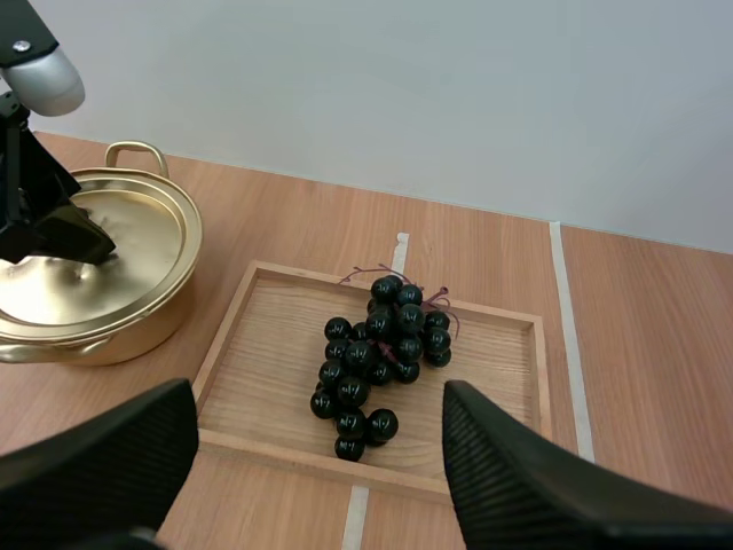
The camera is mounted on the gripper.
The wooden tray near (x=246, y=402) is at a depth of 32.7 cm.
Of pixel (x=645, y=123) and pixel (x=138, y=250), the camera is farther from pixel (x=645, y=123).
The camera's distance to pixel (x=438, y=274) comes out to 42.9 cm.
The distance from the camera to pixel (x=410, y=158) is 45.6 cm.
